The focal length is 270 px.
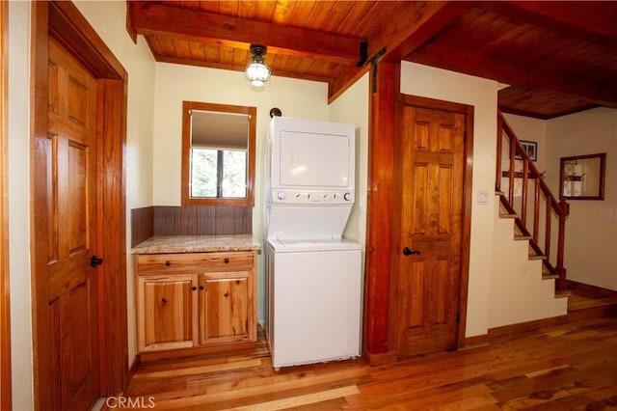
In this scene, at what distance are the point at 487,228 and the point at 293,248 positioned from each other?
176 cm

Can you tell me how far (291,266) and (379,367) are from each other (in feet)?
3.45

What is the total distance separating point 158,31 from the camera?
1858 mm

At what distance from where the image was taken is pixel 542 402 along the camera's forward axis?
1744 mm

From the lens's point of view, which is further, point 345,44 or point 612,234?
point 612,234

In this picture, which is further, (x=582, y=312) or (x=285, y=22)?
(x=582, y=312)

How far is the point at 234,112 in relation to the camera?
271 cm

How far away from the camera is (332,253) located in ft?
6.87

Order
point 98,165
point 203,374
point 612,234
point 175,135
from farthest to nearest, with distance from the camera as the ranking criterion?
point 612,234 → point 175,135 → point 203,374 → point 98,165

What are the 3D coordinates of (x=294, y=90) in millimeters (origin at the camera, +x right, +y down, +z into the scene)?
(-148, -1218, 2848)

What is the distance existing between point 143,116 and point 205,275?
1.36m

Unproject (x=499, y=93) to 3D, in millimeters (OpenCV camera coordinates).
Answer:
(2222, -1304, 3129)

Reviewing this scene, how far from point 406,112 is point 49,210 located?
228 cm

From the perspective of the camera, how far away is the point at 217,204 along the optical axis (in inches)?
106

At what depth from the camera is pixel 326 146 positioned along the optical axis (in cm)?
219

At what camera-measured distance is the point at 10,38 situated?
0.79 m

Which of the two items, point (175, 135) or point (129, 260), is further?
point (175, 135)

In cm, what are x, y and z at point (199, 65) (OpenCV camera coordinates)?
(-105, -135, 259)

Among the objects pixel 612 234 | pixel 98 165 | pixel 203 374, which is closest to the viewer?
pixel 98 165

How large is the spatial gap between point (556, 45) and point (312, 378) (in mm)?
3176

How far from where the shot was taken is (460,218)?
2328mm

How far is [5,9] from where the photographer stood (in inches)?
29.9

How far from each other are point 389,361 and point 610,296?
3.31 meters
